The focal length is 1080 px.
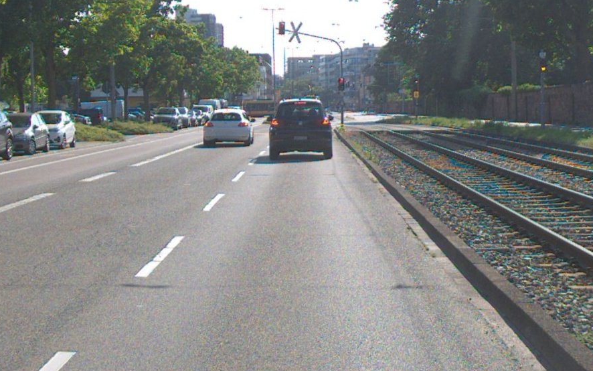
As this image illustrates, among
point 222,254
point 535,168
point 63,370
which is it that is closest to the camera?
point 63,370

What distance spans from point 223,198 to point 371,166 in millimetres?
8418

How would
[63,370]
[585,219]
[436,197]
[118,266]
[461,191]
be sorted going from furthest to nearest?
[461,191] → [436,197] → [585,219] → [118,266] → [63,370]

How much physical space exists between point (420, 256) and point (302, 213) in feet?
14.1

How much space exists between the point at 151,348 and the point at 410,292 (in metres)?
2.55

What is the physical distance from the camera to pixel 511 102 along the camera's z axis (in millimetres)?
71774

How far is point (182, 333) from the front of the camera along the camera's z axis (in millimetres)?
7201

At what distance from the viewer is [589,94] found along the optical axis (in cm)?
5418

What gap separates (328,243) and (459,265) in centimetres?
195

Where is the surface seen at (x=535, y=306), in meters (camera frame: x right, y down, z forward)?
(1.63, 0.78, 7.38)

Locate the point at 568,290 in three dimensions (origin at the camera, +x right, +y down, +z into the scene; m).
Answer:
(2.13, 0.78, 8.47)

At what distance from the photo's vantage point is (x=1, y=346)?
22.4 ft

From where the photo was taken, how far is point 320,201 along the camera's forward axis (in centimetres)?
1640

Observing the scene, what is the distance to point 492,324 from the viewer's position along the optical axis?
7436 millimetres

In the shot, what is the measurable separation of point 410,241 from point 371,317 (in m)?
4.03

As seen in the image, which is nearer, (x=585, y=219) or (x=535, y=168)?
(x=585, y=219)

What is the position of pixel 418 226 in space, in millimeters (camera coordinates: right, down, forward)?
(1493, 482, 13250)

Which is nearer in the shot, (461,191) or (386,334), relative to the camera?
(386,334)

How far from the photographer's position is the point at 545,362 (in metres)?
6.38

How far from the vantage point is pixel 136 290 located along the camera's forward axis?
8937 millimetres

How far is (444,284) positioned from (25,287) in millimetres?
3480

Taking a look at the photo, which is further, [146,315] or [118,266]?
[118,266]

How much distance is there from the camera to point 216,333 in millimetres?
7117
